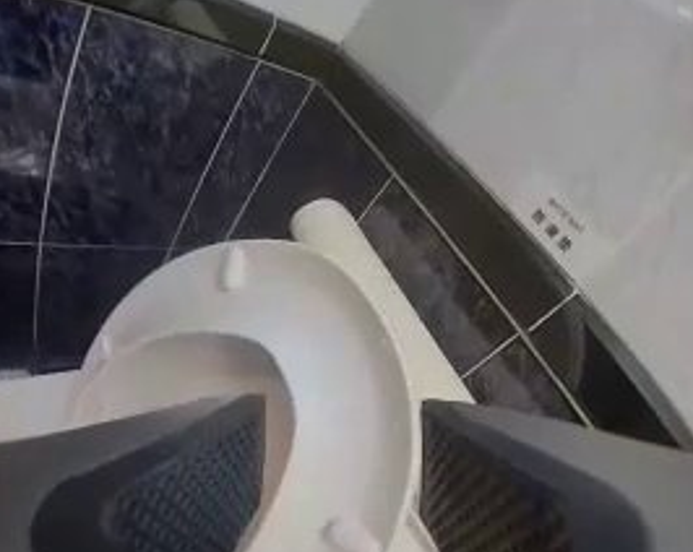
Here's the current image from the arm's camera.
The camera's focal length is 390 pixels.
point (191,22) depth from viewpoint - 392mm
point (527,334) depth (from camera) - 354mm
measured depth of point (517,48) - 335mm
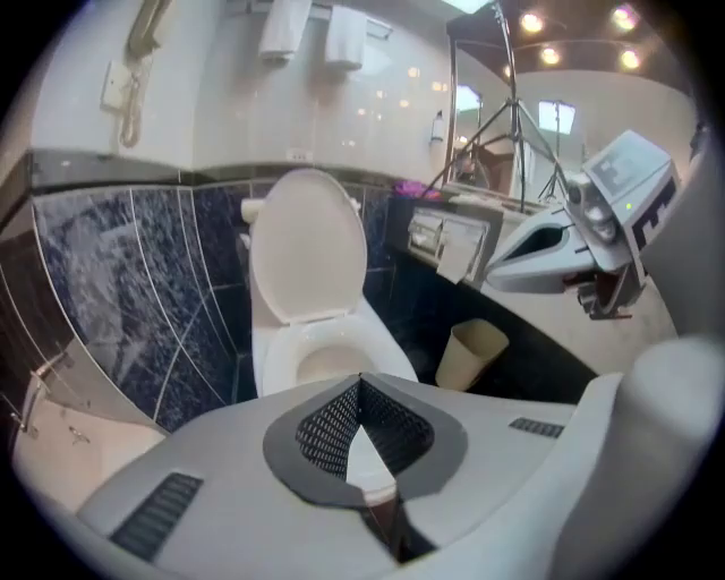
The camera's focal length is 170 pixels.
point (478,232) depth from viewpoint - 407mm
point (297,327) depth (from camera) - 491mm
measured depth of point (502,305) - 377mm
